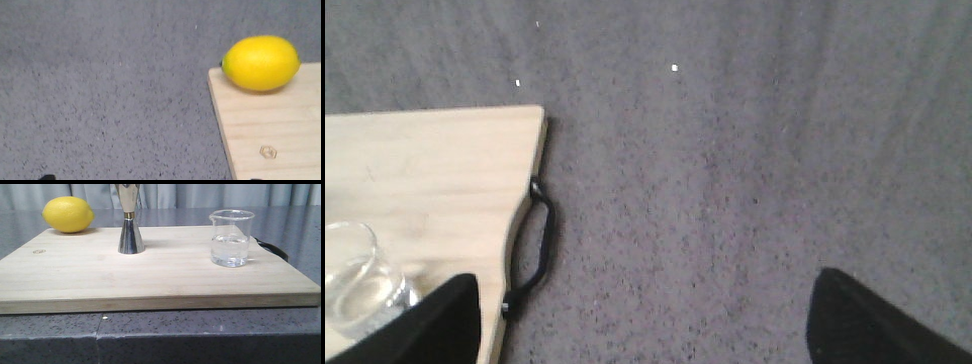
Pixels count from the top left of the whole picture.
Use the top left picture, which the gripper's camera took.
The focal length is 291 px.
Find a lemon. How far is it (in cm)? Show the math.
Position in the image: (261, 62)
Edge pixels: (257, 36), (263, 91)
Size in pixels = sqrt((263 - 257)^2 + (91 - 36)^2) = 55 px
Actual size: about 6.4 cm
Distance from the camera = focal length * actual size / size in pixels = 291 * 6.4 / 55 = 33.9 cm
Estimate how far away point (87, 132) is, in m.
0.352
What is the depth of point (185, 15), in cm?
50.9
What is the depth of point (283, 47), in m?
0.327
